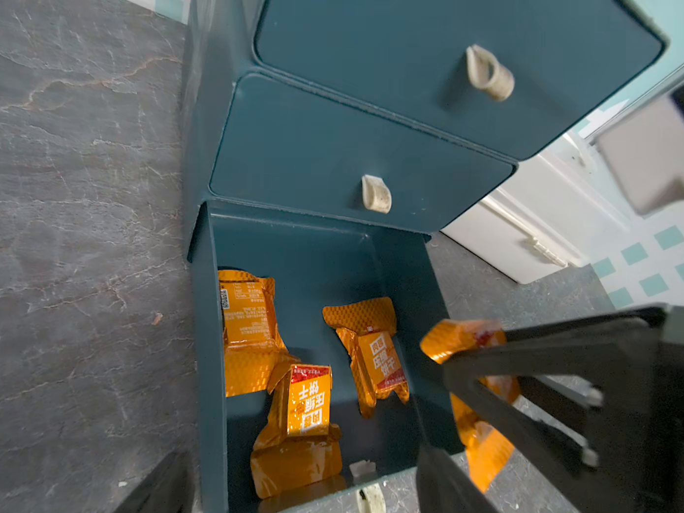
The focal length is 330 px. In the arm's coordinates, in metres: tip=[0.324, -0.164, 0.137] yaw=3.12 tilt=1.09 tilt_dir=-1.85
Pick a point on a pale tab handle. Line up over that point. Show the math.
Pale tab handle: pixel (490, 76)
Where the gripper would land: (235, 484)
Offset right in the picture ≈ 0.054 m
Offset up in the picture ≈ 0.130 m
Picture right, in the arm's axes = (cos(yaw), sin(yaw)) = (cos(3.12), sin(3.12)) = (-1.000, 0.022)
Picture up, in the arm's axes = (-sin(yaw), cos(yaw)) = (-0.022, -1.000)
Move = offset right * picture right + offset up * picture up = 0.054 * (-1.000, 0.022) + 0.130 * (-0.022, -1.000) = (-0.057, -0.129) m
Target = tip + move = (0.324, -0.164) + (-0.057, -0.129) = (0.267, -0.293) m
Length of the move = sqrt((-0.057)^2 + (-0.129)^2) = 0.141 m
Lined up to begin with (within 0.02 m)? 0.141 >= 0.02, so no
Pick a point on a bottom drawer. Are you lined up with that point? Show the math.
Bottom drawer: pixel (332, 263)
Where the gripper would land: (235, 484)
Offset right in the picture ≈ 0.089 m
Offset up in the picture ≈ 0.173 m
Picture right, in the arm's axes = (cos(yaw), sin(yaw)) = (cos(3.12), sin(3.12)) = (-1.000, 0.022)
Picture up, in the arm's axes = (-sin(yaw), cos(yaw)) = (-0.022, -1.000)
Move = offset right * picture right + offset up * picture up = 0.089 * (-1.000, 0.022) + 0.173 * (-0.022, -1.000) = (-0.093, -0.171) m
Target = tip + move = (0.324, -0.164) + (-0.093, -0.171) = (0.231, -0.335) m
Length of the move = sqrt((-0.093)^2 + (-0.171)^2) = 0.195 m
Lined up (within 0.02 m)? 0.195 >= 0.02, so no
